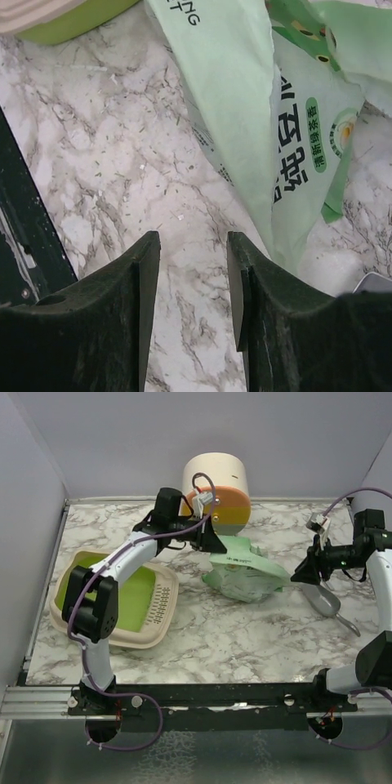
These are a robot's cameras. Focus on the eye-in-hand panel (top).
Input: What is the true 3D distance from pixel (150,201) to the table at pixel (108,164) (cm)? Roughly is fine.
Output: About 8 centimeters, straight-line.
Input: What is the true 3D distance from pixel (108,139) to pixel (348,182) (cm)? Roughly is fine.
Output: About 30 centimeters, straight-line.
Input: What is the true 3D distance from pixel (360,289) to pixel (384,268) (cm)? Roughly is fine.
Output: About 3 centimeters, straight-line.
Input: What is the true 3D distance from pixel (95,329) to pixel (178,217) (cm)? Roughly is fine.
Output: About 32 centimeters, straight-line.
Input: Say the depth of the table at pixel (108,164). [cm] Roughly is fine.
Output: Depth: 42 centimeters.
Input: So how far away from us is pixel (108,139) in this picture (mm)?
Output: Roughly 427 millimeters.
